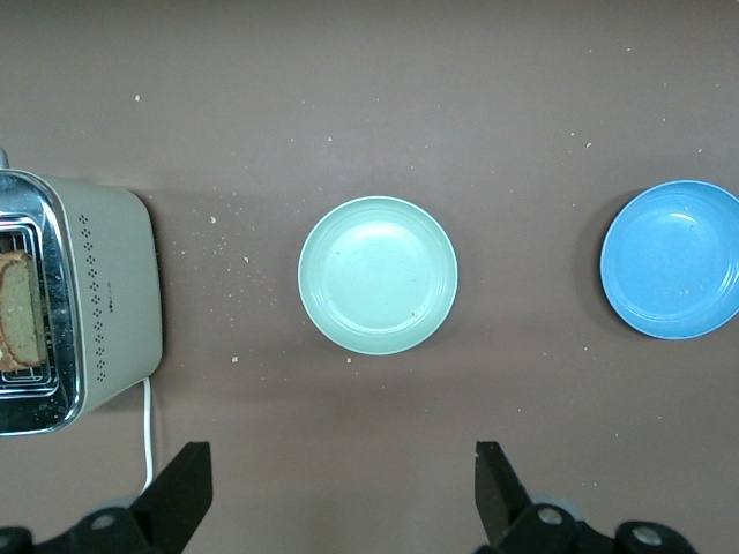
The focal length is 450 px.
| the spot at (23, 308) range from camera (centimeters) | 39.4 |
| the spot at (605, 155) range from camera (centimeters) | 56.0 |
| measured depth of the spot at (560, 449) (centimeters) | 60.2 |
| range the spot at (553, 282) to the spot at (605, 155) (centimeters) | 17.2 |
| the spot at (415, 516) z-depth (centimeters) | 61.5 |
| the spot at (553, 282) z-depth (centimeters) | 57.7 |
